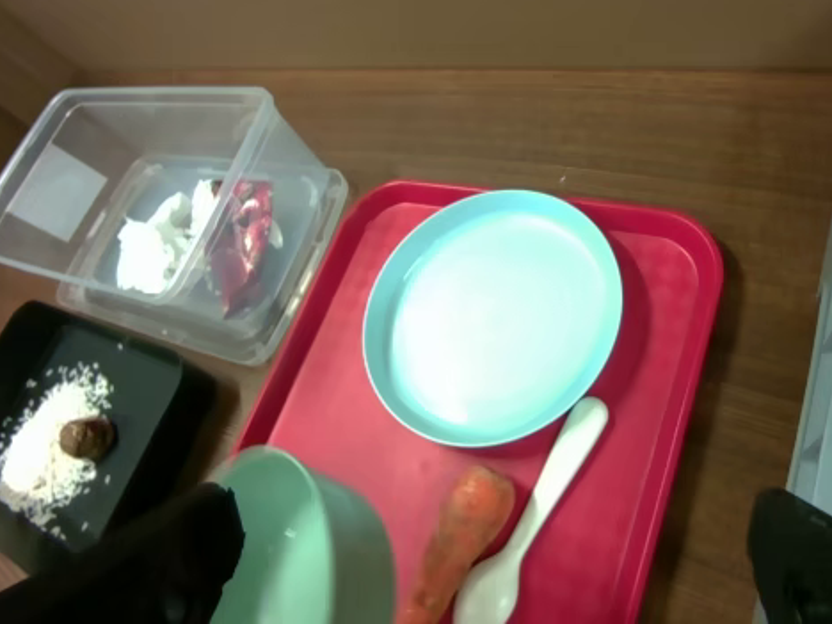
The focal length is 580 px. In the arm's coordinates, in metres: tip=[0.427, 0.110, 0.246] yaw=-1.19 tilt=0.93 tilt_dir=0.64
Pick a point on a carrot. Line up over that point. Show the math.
Carrot: pixel (482, 496)
Spot straight below the gripper: (641, 563)
Offset right in the picture ~ -0.079 m
Offset up in the picture ~ 0.034 m
Picture right, in the arm's axes = (cos(yaw), sin(yaw)) = (cos(-1.19), sin(-1.19)) = (0.372, -0.928)
Picture up, in the arm's axes = (-sin(yaw), cos(yaw)) = (0.928, 0.372)
Move = offset right * picture right + offset up * picture up = -0.079 * (0.372, -0.928) + 0.034 * (0.928, 0.372) = (0.002, 0.086) m
New position = tip + move = (0.427, 0.110) + (0.002, 0.086) = (0.429, 0.196) m
Distance to move = sqrt(0.002**2 + 0.086**2) = 0.086 m
Lined up already (within 0.02 m)? 0.086 >= 0.02, so no
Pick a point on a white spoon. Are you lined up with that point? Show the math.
White spoon: pixel (489, 589)
Spot straight below the gripper: (641, 563)
Offset right in the picture ~ -0.085 m
Offset up in the picture ~ -0.012 m
Picture right, in the arm's axes = (cos(yaw), sin(yaw)) = (cos(-1.19), sin(-1.19)) = (0.372, -0.928)
Picture up, in the arm's axes = (-sin(yaw), cos(yaw)) = (0.928, 0.372)
Move = offset right * picture right + offset up * picture up = -0.085 * (0.372, -0.928) + (-0.012) * (0.928, 0.372) = (-0.043, 0.074) m
New position = tip + move = (0.427, 0.110) + (-0.043, 0.074) = (0.384, 0.184) m
Distance to move = sqrt((-0.043)**2 + 0.074**2) = 0.086 m
Lined up (within 0.02 m)? 0.086 >= 0.02, so no
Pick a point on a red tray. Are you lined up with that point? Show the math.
Red tray: pixel (320, 416)
Spot straight below the gripper: (641, 563)
Offset right in the picture ~ -0.222 m
Offset up in the picture ~ 0.101 m
Picture right, in the arm's axes = (cos(yaw), sin(yaw)) = (cos(-1.19), sin(-1.19)) = (0.372, -0.928)
Picture up, in the arm's axes = (-sin(yaw), cos(yaw)) = (0.928, 0.372)
Move = offset right * picture right + offset up * picture up = -0.222 * (0.372, -0.928) + 0.101 * (0.928, 0.372) = (0.011, 0.244) m
New position = tip + move = (0.427, 0.110) + (0.011, 0.244) = (0.438, 0.354) m
Distance to move = sqrt(0.011**2 + 0.244**2) = 0.244 m
Lined up (within 0.02 m)? 0.244 >= 0.02, so no
